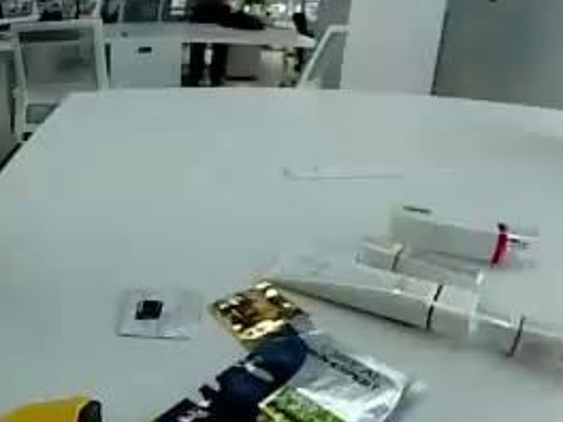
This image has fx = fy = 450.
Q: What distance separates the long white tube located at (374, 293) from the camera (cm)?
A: Estimated at 37.2 centimetres.
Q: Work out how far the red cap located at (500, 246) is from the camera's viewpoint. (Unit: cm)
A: That's 44.0 centimetres.
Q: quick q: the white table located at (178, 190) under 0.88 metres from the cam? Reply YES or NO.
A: YES.
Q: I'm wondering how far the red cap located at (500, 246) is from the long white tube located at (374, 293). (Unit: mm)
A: Around 171 millimetres.
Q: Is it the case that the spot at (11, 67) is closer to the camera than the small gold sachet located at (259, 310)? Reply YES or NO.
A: NO.
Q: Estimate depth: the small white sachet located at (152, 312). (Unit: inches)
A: That's 14.4 inches.
